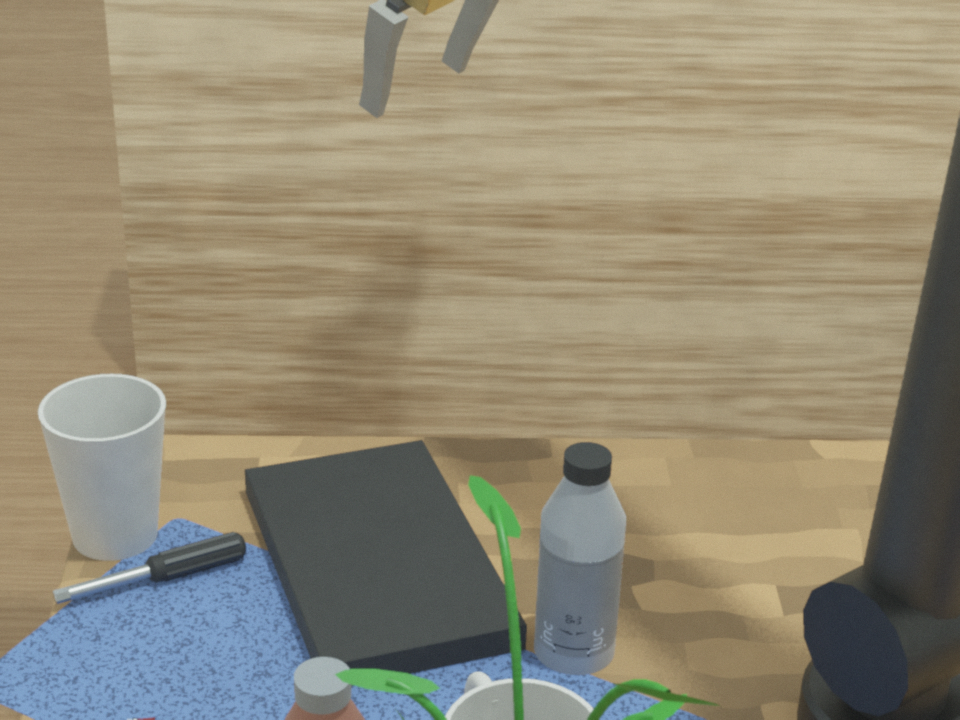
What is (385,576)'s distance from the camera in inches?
46.22

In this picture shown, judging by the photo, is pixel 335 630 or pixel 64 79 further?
pixel 64 79

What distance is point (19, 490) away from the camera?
7.992 feet

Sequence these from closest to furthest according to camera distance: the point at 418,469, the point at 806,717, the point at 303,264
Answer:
the point at 806,717 → the point at 418,469 → the point at 303,264

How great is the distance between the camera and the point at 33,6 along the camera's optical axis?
4.138m

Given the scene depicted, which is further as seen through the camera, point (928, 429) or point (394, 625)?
point (394, 625)

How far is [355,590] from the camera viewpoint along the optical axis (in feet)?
3.806

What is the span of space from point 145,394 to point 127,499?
78mm

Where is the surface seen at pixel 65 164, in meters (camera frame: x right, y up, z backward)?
(-0.809, 0.382, -3.374)

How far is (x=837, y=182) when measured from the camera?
59.21 inches

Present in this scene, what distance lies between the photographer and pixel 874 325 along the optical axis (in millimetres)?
1579

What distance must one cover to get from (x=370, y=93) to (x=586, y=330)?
387mm

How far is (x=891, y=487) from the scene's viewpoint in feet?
3.197

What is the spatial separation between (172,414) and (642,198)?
479 millimetres

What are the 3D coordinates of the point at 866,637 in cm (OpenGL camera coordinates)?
(22.5, -16.2, -100.6)

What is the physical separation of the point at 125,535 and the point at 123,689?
0.450ft

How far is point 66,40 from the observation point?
3.950 metres

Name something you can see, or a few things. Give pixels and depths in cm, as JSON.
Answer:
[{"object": "screwdriver", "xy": [165, 566], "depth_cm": 118.8}, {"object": "bottle", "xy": [580, 565], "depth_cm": 108.1}]
